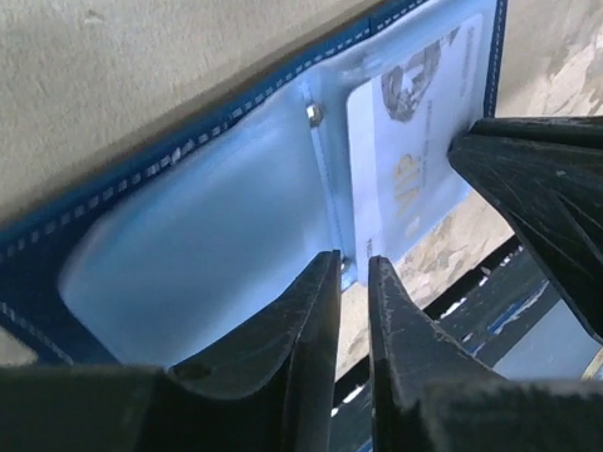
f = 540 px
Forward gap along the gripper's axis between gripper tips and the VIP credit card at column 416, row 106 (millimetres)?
46 millimetres forward.
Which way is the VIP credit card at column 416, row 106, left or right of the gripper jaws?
Right.
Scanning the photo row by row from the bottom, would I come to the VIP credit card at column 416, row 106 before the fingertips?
No.
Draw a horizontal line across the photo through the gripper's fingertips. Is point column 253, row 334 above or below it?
Below.
